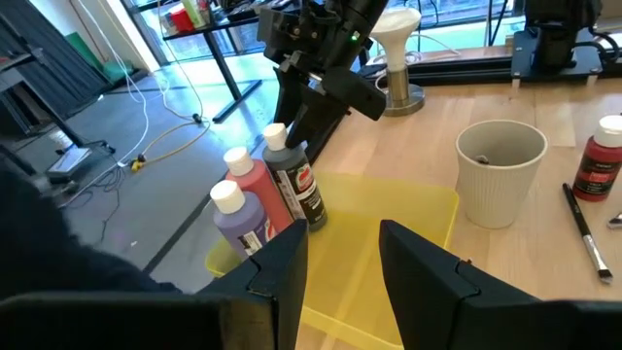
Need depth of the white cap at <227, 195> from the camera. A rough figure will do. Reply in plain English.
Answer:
It's roughly 29 centimeters from the lens.
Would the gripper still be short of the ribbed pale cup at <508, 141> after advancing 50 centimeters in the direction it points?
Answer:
Nope
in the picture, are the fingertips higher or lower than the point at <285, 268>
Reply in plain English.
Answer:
The fingertips are higher in the picture.
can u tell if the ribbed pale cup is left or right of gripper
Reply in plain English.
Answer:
Right for the ribbed pale cup.
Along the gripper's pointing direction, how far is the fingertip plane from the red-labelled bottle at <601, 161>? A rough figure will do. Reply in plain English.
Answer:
22 centimeters.
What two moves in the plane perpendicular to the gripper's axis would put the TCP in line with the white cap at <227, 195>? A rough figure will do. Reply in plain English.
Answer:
In the gripper's own frame, pointing the fingers straight at the white cap at <227, 195> calls for a shift of 9 centimeters to the left and 6 centimeters down.
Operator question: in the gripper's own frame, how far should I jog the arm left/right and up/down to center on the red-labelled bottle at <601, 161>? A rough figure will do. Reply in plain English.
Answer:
You'd move 29 centimeters to the right and 4 centimeters down.
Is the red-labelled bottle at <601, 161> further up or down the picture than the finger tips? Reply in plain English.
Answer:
In the picture, the red-labelled bottle at <601, 161> appears further up.
